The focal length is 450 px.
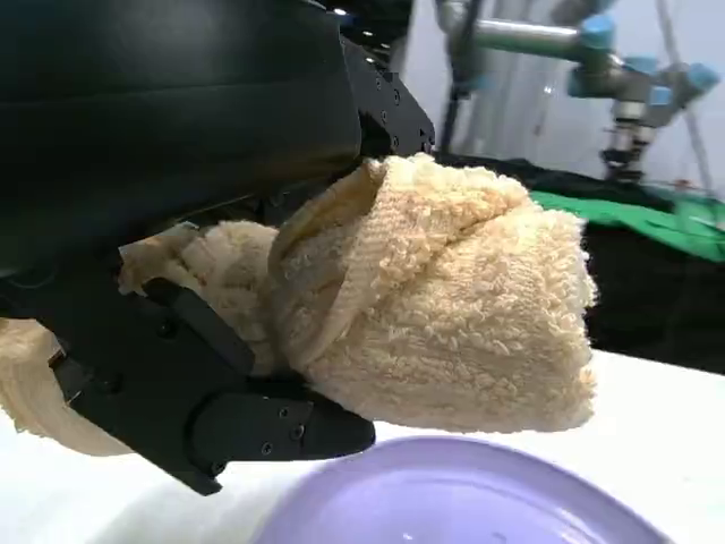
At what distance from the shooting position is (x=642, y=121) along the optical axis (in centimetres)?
104.1

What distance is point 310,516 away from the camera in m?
0.21

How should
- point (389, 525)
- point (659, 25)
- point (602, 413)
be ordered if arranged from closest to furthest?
point (389, 525) < point (602, 413) < point (659, 25)

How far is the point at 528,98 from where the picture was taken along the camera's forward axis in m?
1.71

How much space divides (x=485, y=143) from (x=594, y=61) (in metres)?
0.81

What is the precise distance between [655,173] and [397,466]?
163.4cm

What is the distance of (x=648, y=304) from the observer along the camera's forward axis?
70.5 centimetres

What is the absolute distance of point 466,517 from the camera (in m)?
0.23

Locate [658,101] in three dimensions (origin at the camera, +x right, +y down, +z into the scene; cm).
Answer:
(68.5, -40.8, 104.0)

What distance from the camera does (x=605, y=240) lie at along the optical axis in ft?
2.31

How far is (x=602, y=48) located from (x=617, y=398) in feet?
2.92

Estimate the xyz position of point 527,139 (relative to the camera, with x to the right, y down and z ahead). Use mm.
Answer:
(624, -528, 1746)

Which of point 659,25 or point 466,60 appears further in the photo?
point 659,25

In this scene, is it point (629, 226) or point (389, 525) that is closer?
point (389, 525)

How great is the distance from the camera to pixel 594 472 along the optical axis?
28.1cm

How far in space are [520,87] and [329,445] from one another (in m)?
1.86

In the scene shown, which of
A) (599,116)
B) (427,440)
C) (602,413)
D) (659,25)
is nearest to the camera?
(427,440)

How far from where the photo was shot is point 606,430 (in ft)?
1.07

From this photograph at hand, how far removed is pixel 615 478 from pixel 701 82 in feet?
3.91

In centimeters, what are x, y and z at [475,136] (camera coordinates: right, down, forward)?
(43.1, -55.6, 179.8)

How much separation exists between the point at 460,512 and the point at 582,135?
5.760 feet

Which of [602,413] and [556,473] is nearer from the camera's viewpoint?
[556,473]

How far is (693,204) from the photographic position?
976 millimetres
